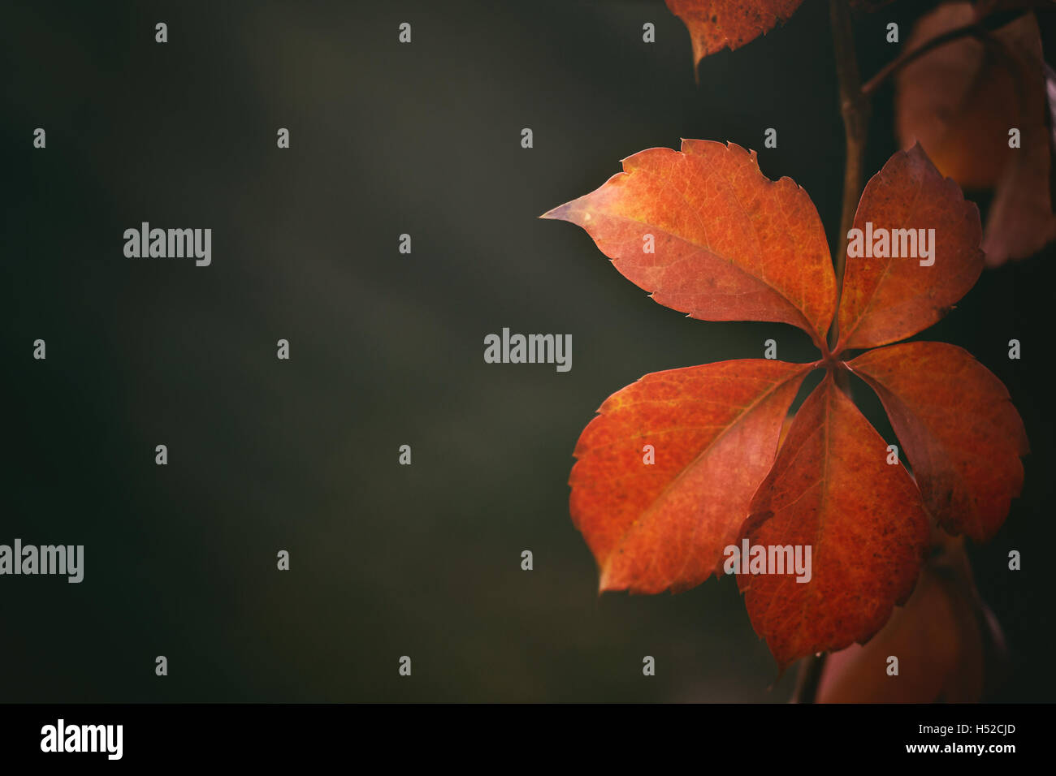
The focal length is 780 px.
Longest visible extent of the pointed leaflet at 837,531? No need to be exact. 0.07 m.
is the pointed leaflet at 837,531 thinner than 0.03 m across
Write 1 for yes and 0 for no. 0
